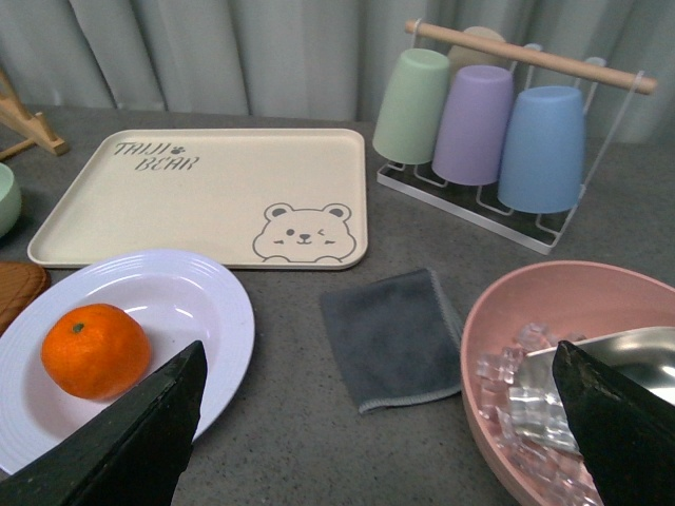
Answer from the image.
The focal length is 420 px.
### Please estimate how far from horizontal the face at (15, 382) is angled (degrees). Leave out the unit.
16

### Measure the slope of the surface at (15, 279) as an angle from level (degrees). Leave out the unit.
11

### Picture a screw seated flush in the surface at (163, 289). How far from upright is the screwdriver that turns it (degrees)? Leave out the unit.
45

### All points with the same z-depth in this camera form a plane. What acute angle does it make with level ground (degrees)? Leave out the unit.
44

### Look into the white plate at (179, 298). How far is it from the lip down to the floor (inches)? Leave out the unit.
1.3

